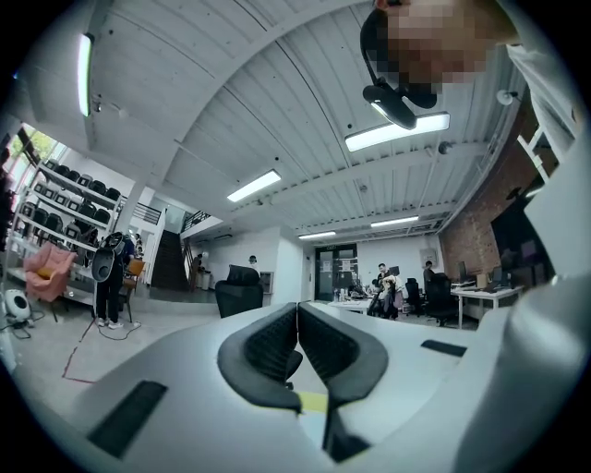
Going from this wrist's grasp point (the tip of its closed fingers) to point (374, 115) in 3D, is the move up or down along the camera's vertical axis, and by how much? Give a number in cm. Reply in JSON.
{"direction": "up", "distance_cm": 147.0}

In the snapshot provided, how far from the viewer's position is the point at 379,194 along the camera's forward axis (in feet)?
8.69

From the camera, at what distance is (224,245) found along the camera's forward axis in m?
5.22

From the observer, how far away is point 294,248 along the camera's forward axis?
15.452ft

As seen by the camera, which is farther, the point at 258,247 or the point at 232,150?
the point at 258,247

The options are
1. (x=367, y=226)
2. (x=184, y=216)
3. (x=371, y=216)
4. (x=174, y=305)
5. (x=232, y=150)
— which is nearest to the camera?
(x=232, y=150)

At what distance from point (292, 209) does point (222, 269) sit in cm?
364.6

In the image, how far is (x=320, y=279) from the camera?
523.5 cm

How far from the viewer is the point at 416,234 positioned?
12.804 feet

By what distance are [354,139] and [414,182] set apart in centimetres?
190.7

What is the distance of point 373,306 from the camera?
6.748 feet

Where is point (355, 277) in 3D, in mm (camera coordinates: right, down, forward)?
(1487, 1059, 3222)

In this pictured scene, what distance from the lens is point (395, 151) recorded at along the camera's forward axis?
1.62m

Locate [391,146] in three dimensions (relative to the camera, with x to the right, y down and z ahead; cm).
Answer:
(137.2, -127.2, 155.9)

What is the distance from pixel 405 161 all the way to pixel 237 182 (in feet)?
9.48

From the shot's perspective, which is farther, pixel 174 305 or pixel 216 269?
pixel 216 269

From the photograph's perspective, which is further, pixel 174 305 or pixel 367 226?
pixel 367 226

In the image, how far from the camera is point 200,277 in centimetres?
510.3

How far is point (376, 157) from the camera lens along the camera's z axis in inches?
71.05

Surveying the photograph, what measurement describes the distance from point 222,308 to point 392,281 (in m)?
3.29

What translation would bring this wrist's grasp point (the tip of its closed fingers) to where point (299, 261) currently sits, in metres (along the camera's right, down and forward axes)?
(0.150, 0.898, 4.749)

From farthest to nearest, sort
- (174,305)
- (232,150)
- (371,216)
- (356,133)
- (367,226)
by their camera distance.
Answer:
(367,226), (371,216), (174,305), (232,150), (356,133)

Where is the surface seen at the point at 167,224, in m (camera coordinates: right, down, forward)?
(-7.093, -0.564, 6.133)

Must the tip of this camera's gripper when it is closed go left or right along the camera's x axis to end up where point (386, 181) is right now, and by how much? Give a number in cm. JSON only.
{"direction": "right", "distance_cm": 171.4}

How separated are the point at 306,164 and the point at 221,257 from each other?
4779 mm

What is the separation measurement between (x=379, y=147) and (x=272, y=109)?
1514 millimetres

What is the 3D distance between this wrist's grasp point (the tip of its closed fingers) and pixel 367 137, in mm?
1688
